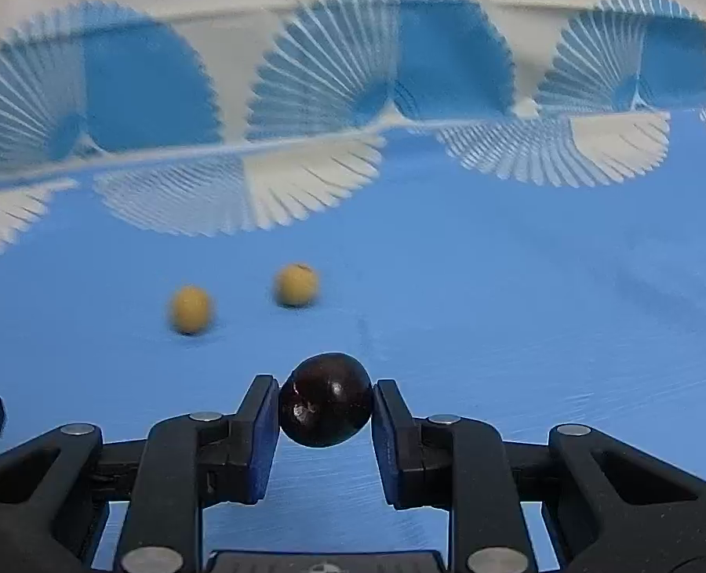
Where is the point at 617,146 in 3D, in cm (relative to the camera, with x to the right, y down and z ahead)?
(25.5, -13.0, 51.2)

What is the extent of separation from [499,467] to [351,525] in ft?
0.597

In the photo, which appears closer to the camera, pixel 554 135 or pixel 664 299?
pixel 664 299

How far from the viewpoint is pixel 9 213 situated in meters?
0.469

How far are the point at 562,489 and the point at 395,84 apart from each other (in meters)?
0.514

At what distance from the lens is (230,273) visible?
0.397 meters

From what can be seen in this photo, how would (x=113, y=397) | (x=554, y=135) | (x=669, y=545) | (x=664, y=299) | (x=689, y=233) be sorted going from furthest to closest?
(x=554, y=135) > (x=689, y=233) > (x=664, y=299) > (x=113, y=397) > (x=669, y=545)

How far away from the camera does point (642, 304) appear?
0.343m

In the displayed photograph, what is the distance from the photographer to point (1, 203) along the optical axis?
482 millimetres

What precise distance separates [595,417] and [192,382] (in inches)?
8.59

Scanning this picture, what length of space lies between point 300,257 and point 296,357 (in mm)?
97

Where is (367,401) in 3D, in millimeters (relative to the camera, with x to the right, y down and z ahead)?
(3, 27, 137)

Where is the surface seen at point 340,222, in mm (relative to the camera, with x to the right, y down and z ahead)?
(-10, -48, 438)

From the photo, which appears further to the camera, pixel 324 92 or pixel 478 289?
pixel 324 92

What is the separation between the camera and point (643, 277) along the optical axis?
1.194 ft

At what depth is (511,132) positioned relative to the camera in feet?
1.785

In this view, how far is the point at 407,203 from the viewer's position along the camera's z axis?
0.455m

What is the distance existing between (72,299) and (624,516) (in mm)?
390

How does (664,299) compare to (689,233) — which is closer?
(664,299)

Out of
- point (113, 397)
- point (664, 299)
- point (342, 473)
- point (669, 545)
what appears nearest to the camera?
point (669, 545)

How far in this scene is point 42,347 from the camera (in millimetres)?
343

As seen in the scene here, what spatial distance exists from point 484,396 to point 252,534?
136 mm

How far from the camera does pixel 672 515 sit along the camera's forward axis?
0.207 feet
